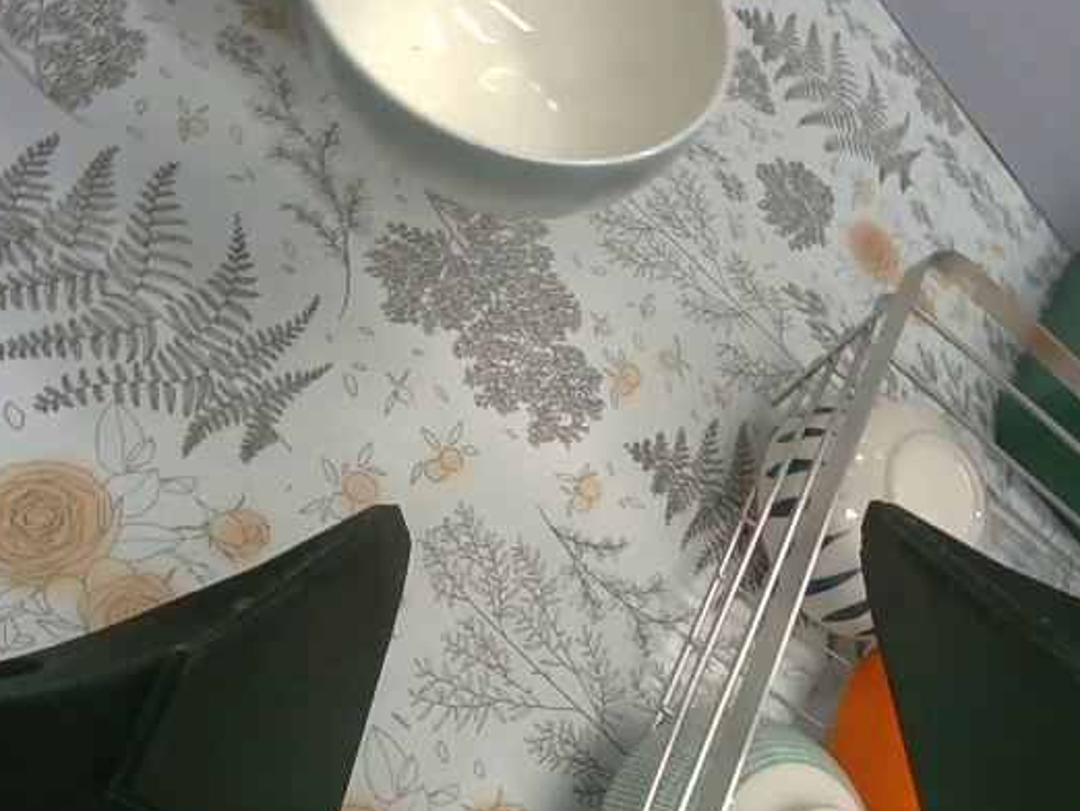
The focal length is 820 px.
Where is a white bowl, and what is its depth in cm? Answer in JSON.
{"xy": [536, 58], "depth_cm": 27.0}
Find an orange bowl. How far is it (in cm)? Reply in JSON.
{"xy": [867, 745], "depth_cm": 32.3}
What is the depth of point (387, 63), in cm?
24.4
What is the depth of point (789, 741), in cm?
28.8
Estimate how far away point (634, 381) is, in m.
0.38
